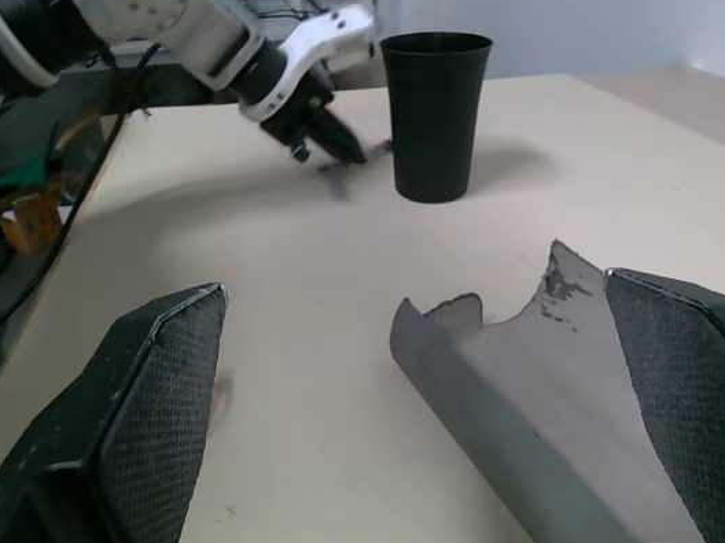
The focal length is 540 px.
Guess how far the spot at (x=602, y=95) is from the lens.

68.7cm.

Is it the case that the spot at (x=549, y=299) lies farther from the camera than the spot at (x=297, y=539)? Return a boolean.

True

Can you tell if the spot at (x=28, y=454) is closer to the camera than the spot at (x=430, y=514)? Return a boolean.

True

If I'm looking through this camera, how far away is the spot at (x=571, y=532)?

18.4cm.

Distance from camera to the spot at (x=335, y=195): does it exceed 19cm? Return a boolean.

True

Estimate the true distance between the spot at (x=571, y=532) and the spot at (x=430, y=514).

5.2cm.

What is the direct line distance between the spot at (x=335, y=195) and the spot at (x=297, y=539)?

29.2cm.

